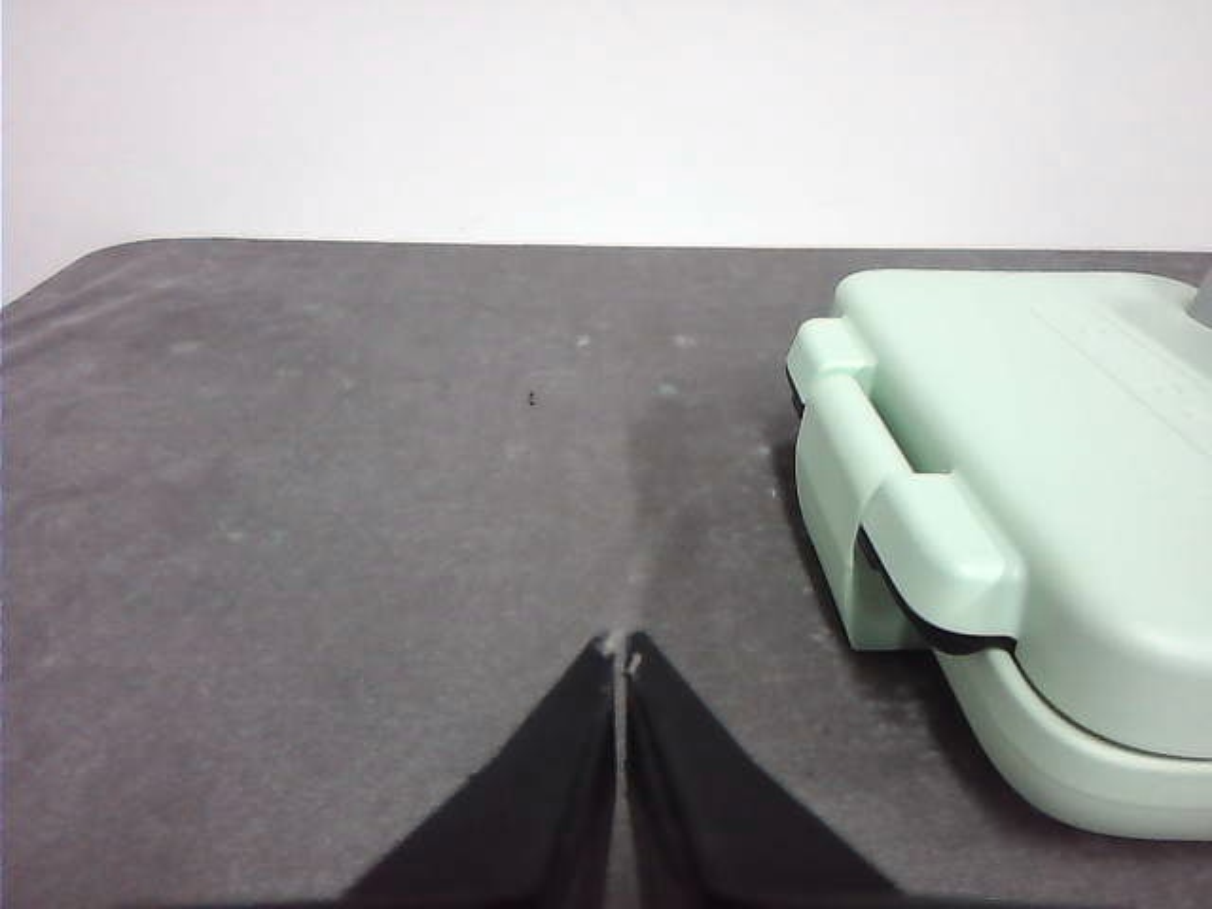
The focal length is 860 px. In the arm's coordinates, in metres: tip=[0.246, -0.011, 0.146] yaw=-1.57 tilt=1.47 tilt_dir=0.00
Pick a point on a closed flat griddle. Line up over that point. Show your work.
Closed flat griddle: at (1033, 514)
Where the gripper would land: below the image
Gap right in the image ≈ 0.108 m
Gap up in the image ≈ 0.101 m
Image right, in the arm's axes = (cos(yaw), sin(yaw)) = (cos(-1.57), sin(-1.57)) = (0.001, -1.000)
Image up, in the arm's axes = (-sin(yaw), cos(yaw)) = (1.000, 0.001)
Move = gap right × image right + gap up × image up = 0.108 × (0.001, -1.000) + 0.101 × (1.000, 0.001) = (0.101, -0.108) m
Goal = tip + move = (0.246, -0.011) + (0.101, -0.108) = (0.347, -0.119) m
Length of the move = √(0.101² + (-0.108)²) = 0.148 m
Lined up already (within 0.02 m)? 0.148 ≥ 0.02, so no
